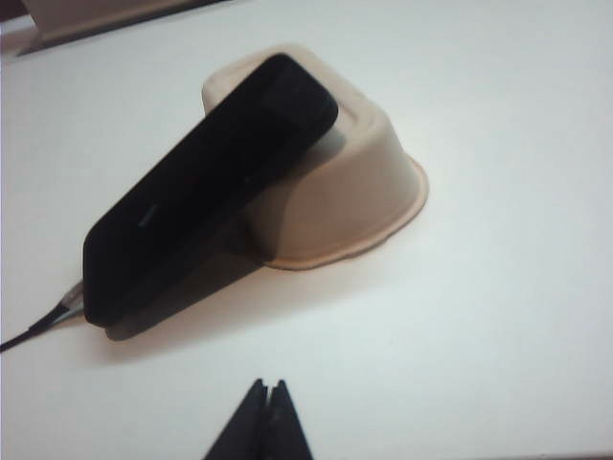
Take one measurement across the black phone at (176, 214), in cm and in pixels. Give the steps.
True span ≈ 16.0 cm
Edge pixels: (84, 303), (315, 80)
Apparent span = sqrt((315 - 84)^2 + (303 - 80)^2) = 321 px
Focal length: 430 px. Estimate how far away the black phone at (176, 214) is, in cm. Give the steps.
Depth = focal length * true span / apparent span = 430 * 16.0 / 321 = 21.4 cm
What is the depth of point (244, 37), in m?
0.47
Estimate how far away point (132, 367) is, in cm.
21.2
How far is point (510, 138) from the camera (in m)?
0.26
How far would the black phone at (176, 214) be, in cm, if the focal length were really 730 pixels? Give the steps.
Depth = focal length * true span / apparent span = 730 * 16.0 / 321 = 36.4 cm
